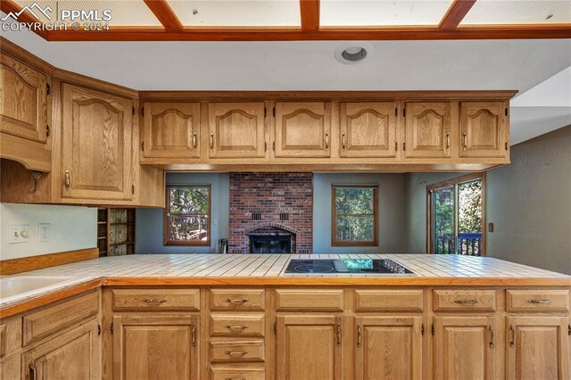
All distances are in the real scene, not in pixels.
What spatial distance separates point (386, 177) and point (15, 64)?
603 cm

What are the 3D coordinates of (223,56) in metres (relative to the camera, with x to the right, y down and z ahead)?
(-0.33, -0.70, 1.64)

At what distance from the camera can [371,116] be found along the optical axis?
208cm

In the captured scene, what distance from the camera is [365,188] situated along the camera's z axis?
6.54m

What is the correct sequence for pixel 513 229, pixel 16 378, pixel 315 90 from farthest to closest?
pixel 513 229, pixel 315 90, pixel 16 378

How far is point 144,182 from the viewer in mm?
2199

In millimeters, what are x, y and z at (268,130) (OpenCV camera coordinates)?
(-110, -397, 2092)

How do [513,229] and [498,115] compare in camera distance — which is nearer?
[498,115]

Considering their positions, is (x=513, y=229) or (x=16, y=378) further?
(x=513, y=229)

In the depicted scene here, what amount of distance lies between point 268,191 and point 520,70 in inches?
190

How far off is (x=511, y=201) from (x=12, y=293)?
4.12 meters

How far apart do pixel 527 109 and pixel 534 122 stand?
0.36 m

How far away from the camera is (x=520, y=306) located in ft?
5.68

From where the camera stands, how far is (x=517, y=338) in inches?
68.1

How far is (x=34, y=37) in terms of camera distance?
1476mm

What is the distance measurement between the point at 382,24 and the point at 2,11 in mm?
1634

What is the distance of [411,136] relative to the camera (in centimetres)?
207

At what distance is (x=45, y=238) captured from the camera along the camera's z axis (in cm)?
202

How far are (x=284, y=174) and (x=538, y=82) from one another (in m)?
4.65

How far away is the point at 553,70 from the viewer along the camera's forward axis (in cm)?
177

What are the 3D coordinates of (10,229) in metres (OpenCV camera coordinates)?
(-1.58, 0.23, 1.79)

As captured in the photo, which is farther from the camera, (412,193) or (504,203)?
(412,193)

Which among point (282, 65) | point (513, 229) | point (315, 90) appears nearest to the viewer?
point (282, 65)
